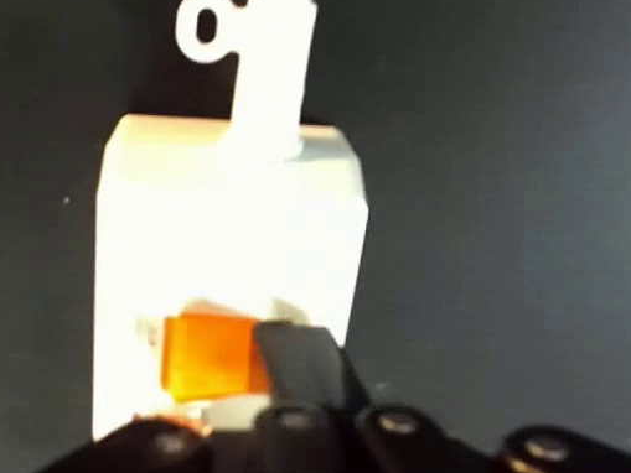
Estimate the true distance between point [472, 182] and the orange button located at [210, 357].
Answer: 7.4 cm
Is distance camera to point [598, 235] smaller than 50 cm? True or false?
Answer: True
Is the orange button located at [210, 357] at less than 12 cm from the camera? True or false?
Answer: False
Which has the lower depth value, point [0, 198] or point [486, 443]?
Answer: Point [0, 198]
Determine whether point [475, 3] is positioned at a distance of less than 11 cm from the camera. True or false?
Answer: False
